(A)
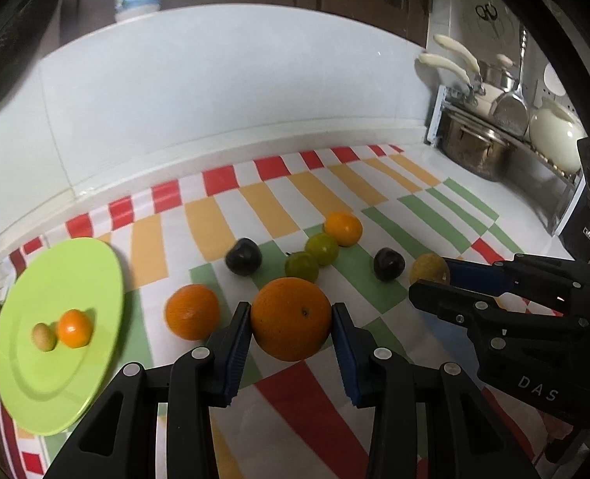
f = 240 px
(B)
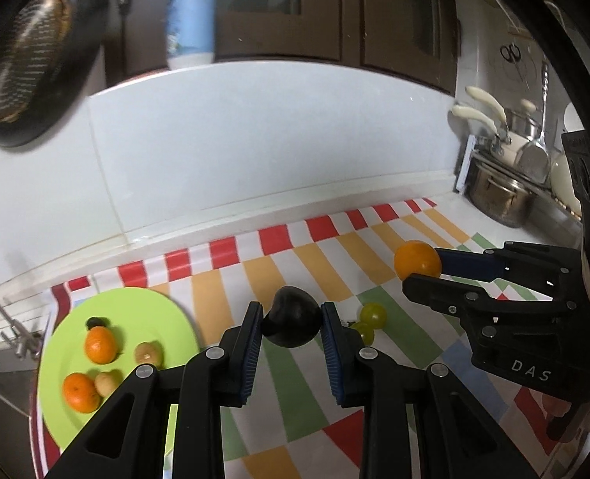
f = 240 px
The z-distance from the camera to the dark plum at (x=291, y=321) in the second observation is 107 mm.
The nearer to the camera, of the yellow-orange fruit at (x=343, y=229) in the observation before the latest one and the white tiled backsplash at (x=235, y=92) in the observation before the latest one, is the yellow-orange fruit.
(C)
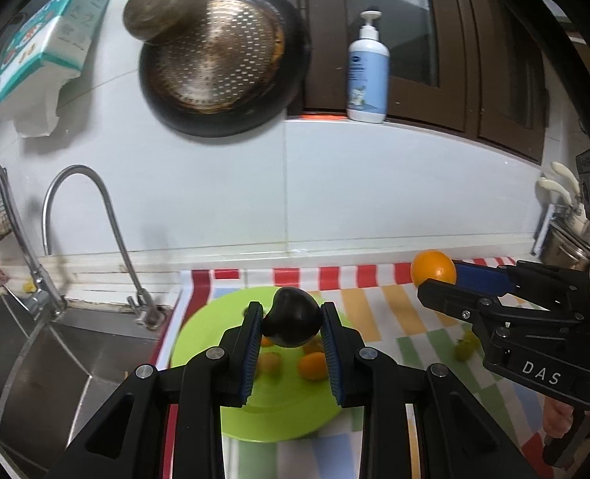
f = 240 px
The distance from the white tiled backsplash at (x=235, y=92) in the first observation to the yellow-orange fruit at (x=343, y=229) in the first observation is 225 mm.
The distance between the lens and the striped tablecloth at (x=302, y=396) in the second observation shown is 172 mm.
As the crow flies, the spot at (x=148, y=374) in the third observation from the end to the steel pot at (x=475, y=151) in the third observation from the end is 607 mm.
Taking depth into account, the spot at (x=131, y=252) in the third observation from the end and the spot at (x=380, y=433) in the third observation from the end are 258 mm apart.
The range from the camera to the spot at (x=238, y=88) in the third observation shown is 226 mm.
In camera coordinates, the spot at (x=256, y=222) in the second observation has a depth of 331 mm.
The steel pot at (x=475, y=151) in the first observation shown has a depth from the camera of 389 mm.
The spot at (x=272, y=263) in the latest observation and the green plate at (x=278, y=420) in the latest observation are 237 mm apart.
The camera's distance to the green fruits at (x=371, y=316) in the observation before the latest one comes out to 219 mm.
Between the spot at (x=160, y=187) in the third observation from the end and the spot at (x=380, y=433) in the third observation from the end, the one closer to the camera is the spot at (x=380, y=433) in the third observation from the end.
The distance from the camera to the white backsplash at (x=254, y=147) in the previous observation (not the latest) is 286 mm.
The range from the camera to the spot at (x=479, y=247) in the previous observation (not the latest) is 335 mm.
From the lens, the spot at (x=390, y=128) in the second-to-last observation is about 360 mm away.
